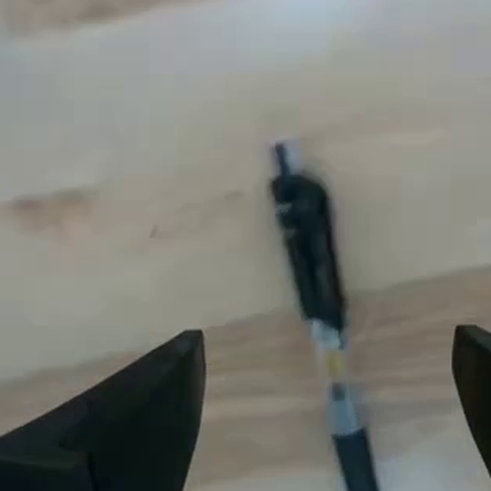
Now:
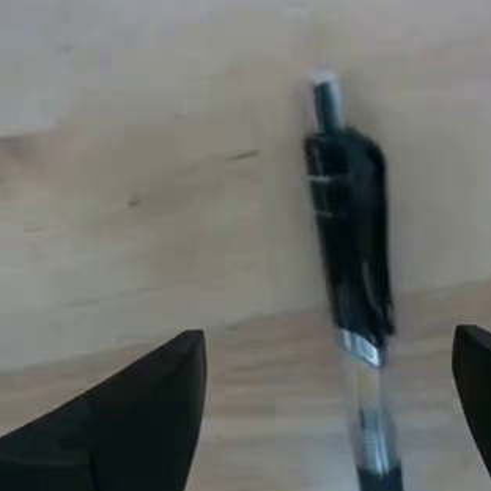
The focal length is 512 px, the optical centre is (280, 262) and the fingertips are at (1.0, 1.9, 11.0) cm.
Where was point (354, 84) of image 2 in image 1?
[310, 143]
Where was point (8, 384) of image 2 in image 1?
[63, 378]
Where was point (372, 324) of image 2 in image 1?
[331, 315]
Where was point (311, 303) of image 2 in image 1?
[287, 303]
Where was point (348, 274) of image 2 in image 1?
[309, 279]
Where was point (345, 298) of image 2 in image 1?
[309, 298]
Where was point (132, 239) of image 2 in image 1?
[155, 261]
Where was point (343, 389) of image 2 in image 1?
[317, 371]
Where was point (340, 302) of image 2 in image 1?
[306, 302]
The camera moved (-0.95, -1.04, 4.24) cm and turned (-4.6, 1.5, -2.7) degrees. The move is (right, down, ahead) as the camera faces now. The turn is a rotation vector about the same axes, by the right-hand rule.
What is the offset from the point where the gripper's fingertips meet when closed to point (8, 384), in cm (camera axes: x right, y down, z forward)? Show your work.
In image 1: (63, 378)
Lens distortion: small
Corrected for the turn = (63, 378) rotated by (4.6, -1.5, 2.7) degrees = (46, 326)
Shift in y = 326 − 384 = -58 px
Pixels from centre = 326 − 262 = 64 px
Depth = (focal length × move down − pixels from centre × move ahead) ÷ shift = (512 × (-1.04) − 64 × 4.24) ÷ (-58) = (-532.48 − 271.36) ÷ (-58) = -803.84 ÷ (-58) = 13.9 cm
Right of the camera = (x − centre x) × depth ÷ focal length = (8 − 280) × 13.9 ÷ 512 = -7.4 cm
Down from the camera = (y − centre y) × depth ÷ focal length = (384 − 262) × 13.9 ÷ 512 = 3.3 cm
From the fingertips = (right, down, depth) − fingertips = (-7.4, 3.3, 13.9) − (1.0, 1.9, 11.0) = (-8.4, 1.4, 2.9) cm
Between the fingers? no
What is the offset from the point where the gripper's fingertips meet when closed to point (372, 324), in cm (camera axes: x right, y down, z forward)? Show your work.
In image 1: (331, 315)
Lens distortion: small
Corrected for the turn = (331, 315) rotated by (4.6, -1.5, 2.7) degrees = (316, 276)
Shift in x = 316 − 372 = -56 px
Pixels from centre = 316 − 280 = 36 px
Depth = (focal length × move right − pixels from centre × move ahead) ÷ shift = (512 × (-0.95) − 36 × 4.24) ÷ (-56) = (-486.4 − 152.64) ÷ (-56) = -639.04 ÷ (-56) = 11.4 cm
Right of the camera = (x − centre x) × depth ÷ focal length = (372 − 280) × 11.4 ÷ 512 = 2.0 cm
Down from the camera = (y − centre y) × depth ÷ focal length = (324 − 262) × 11.4 ÷ 512 = 1.4 cm
From the fingertips = (right, down, depth) − fingertips = (2.0, 1.4, 11.4) − (1.0, 1.9, 11.0) = (1.0, -0.5, 0.4) cm
Between the fingers? maybe
